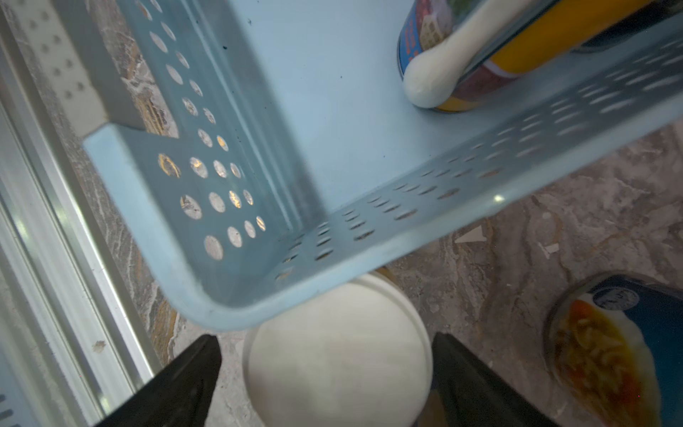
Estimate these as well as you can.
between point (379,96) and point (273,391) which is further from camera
Point (379,96).
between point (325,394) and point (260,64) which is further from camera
Point (260,64).
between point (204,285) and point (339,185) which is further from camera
Point (339,185).
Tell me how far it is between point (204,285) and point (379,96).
129 mm.
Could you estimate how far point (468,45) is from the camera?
83 mm.
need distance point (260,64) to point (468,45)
111 mm.
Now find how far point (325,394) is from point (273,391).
17 mm.
